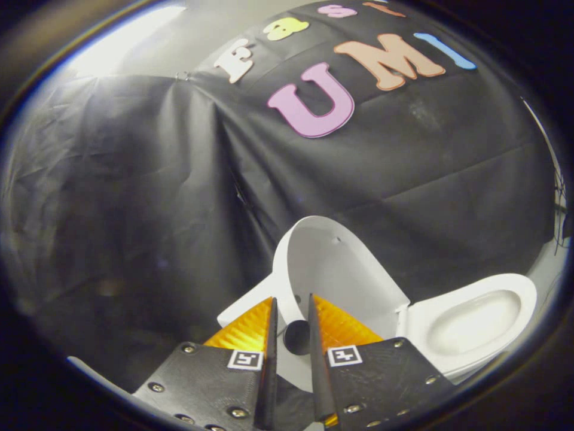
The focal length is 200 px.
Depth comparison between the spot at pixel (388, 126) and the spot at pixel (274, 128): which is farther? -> the spot at pixel (274, 128)
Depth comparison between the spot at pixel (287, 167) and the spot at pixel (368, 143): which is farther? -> the spot at pixel (287, 167)
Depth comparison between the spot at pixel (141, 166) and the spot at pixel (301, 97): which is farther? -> the spot at pixel (301, 97)
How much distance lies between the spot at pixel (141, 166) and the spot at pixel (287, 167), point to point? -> 55.3 centimeters
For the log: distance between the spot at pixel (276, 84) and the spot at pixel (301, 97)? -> 14.9 centimeters
